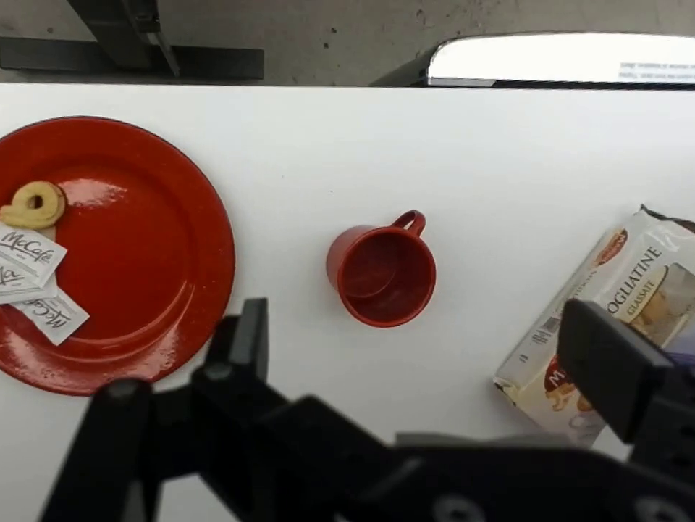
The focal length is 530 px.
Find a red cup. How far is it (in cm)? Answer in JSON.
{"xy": [387, 280], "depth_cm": 54.9}
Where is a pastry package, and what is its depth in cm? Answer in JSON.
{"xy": [636, 278], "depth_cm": 51.4}
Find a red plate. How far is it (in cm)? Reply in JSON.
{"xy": [145, 238], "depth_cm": 50.9}
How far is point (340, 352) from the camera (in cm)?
56.2
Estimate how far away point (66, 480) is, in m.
0.084
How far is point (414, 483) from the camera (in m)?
0.076
